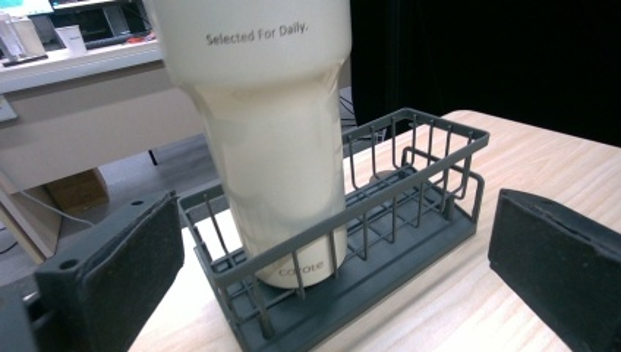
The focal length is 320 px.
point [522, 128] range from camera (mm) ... 472
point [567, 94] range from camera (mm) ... 940
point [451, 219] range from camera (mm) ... 297
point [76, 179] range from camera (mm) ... 1579
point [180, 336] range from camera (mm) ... 252
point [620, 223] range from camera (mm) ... 293
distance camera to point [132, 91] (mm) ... 1268
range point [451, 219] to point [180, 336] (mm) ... 255
